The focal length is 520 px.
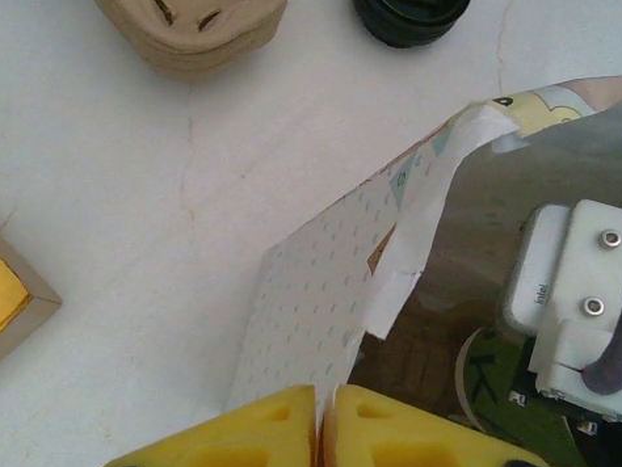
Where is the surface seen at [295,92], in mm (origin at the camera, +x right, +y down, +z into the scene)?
(-11, -104, 379)

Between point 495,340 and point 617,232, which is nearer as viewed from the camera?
point 617,232

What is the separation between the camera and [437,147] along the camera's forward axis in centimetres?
9.7

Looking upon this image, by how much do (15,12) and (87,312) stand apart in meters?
0.208

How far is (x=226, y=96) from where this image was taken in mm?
365

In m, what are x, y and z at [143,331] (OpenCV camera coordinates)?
(-0.105, 0.061, 0.325)

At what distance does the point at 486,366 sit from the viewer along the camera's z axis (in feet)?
0.786

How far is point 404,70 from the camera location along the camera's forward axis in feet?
1.326

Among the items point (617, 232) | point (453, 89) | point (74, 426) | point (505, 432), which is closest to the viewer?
point (617, 232)

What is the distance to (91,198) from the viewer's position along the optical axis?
1.088ft

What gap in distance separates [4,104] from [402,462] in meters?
0.352

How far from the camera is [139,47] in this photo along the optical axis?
11.86 inches

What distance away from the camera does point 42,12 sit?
0.346 metres

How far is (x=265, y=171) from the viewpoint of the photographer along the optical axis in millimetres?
362

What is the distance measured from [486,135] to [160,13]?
0.283 meters

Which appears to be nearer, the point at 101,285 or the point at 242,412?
the point at 242,412

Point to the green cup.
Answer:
(501, 381)

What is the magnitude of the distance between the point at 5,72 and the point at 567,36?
0.451m
